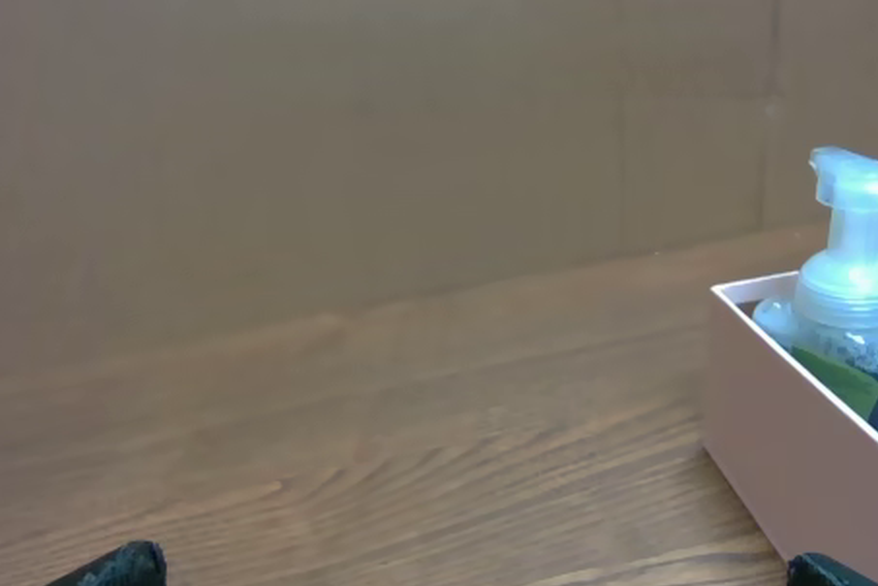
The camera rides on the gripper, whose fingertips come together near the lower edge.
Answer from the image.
Check the distance from my fingertips to the container seen at (828, 456).
[1] 11.1 cm [2] 19.6 cm [3] 6.3 cm [4] 3.6 cm
2
